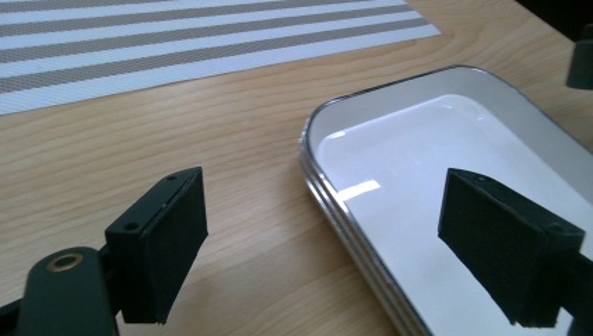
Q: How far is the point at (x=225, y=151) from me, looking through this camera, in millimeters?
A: 157 mm
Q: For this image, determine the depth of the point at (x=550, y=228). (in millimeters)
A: 62 mm
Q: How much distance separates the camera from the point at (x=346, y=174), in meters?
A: 0.16 m
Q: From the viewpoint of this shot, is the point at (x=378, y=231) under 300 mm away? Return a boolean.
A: true
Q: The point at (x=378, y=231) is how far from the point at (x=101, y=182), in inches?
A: 5 in
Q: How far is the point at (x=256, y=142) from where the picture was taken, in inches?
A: 6 in
